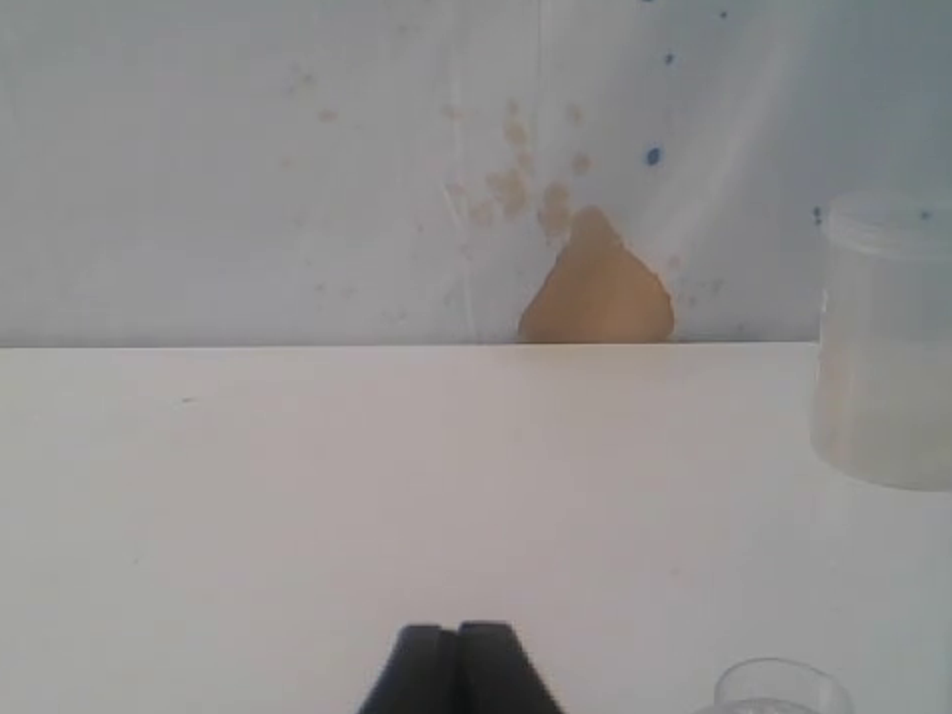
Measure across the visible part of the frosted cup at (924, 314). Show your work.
Real size ≈ 15.3 cm
Opposite edges: (914, 488), (931, 193)
Size in the image = √((931 - 914)² + (488 - 193)²) = 295 px
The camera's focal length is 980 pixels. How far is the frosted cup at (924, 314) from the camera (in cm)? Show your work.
Distance = focal length · real size / size in the image = 980 · 15.3 / 295 = 50.8 cm
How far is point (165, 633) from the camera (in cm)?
43.8
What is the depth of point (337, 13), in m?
0.613
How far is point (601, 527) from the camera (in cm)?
49.8
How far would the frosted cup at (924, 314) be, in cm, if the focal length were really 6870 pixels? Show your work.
Distance = focal length · real size / size in the image = 6870 · 15.3 / 295 = 356.3 cm
